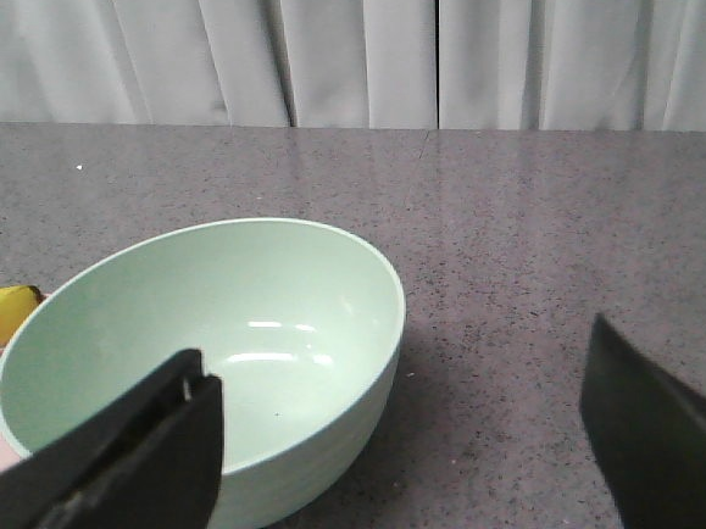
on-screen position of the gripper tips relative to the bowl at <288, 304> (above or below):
below
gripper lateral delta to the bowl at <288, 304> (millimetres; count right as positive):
-71
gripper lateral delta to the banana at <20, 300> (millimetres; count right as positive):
-268
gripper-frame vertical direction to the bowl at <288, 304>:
down
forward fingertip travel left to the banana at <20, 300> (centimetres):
29
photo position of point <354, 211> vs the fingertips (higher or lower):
higher
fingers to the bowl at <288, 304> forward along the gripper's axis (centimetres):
26
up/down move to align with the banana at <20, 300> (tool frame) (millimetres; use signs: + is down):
134
